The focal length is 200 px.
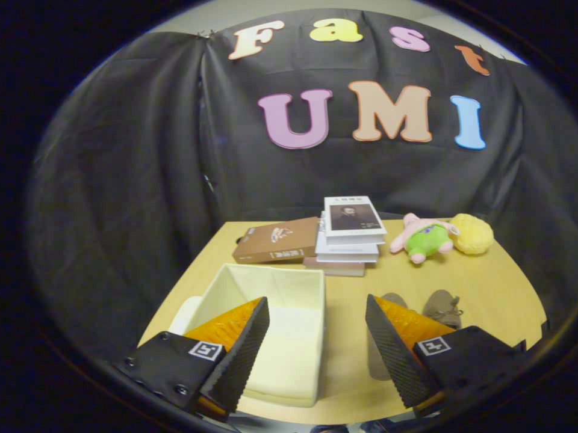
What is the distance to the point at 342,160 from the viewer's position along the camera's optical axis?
0.82 metres

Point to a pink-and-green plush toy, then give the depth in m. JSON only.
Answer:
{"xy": [426, 238], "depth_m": 0.456}

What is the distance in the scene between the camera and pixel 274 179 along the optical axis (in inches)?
37.37

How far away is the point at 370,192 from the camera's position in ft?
2.82

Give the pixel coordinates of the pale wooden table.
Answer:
(489,281)

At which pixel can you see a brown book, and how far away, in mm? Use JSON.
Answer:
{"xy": [278, 240], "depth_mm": 592}

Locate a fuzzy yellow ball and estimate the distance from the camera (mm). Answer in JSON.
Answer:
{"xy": [472, 234], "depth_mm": 423}

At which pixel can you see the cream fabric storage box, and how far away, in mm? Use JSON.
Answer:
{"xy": [278, 300], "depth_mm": 402}

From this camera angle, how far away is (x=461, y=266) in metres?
0.41

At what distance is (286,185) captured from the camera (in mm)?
952

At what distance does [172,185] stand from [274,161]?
0.53 m

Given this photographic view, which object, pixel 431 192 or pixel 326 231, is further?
pixel 431 192

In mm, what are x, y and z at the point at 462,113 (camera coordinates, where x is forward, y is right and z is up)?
(498, 746, 562)

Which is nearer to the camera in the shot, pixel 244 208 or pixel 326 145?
pixel 326 145

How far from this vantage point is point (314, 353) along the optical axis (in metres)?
0.28

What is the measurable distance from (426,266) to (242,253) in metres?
0.55

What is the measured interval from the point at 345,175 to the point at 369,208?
0.30 m

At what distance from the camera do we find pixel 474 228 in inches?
16.90

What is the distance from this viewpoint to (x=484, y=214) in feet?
2.13

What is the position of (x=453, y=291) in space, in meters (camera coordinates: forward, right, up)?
(0.340, 0.414, -0.222)

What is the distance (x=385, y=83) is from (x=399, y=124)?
0.23 m

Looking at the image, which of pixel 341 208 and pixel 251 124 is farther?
pixel 251 124
